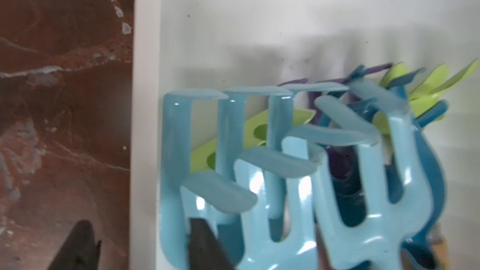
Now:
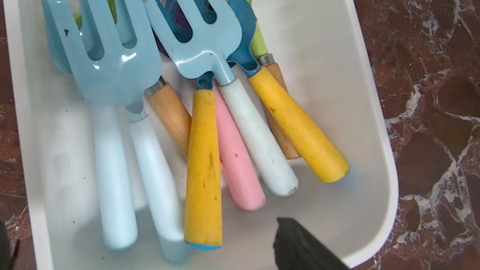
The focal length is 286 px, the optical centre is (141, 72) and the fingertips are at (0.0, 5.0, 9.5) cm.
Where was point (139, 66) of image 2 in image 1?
out of view
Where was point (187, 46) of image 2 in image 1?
[354, 231]
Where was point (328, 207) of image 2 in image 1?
out of view
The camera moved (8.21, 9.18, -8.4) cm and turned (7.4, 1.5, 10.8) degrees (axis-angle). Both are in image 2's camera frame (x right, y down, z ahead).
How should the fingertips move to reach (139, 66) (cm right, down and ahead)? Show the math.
Same point in image 1: out of view, so can't triangulate
Depth: about 20.7 cm
Right of the camera = (x - centre x) * depth / focal length = (139 - 141) * 20.7 / 286 = -0.1 cm
Down from the camera = (y - centre y) * depth / focal length = (66 - 72) * 20.7 / 286 = -0.4 cm
From the fingertips = (right, down, depth) - fingertips = (-0.1, -0.4, 20.7) - (0.0, 5.0, 9.5) = (-0.1, -5.4, 11.2) cm
Between the fingers? no
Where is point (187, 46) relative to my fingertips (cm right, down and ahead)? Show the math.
Same point in image 1: (354, 231)
Lens distortion: small
Corrected for the turn = (354, 231) rotated by (-7.4, -1.5, -10.8) degrees = (389, 233)
Disparity in x = 389 - 187 = 202 px
Pixels from centre = 389 - 141 = 248 px
Depth = (focal length * move right - pixels from centre * move ahead) / disparity = (286 * 8.21 - 248 * (-8.4)) / 202 = (2348.06 - (-2083.2)) / 202 = 4431.26 / 202 = 21.9 cm
Right of the camera = (x - centre x) * depth / focal length = (187 - 141) * 21.9 / 286 = 3.5 cm
Down from the camera = (y - centre y) * depth / focal length = (46 - 72) * 21.9 / 286 = -2.0 cm
From the fingertips = (right, down, depth) - fingertips = (3.5, -2.0, 21.9) - (0.0, 5.0, 9.5) = (3.5, -7.0, 12.4) cm
Between the fingers? no
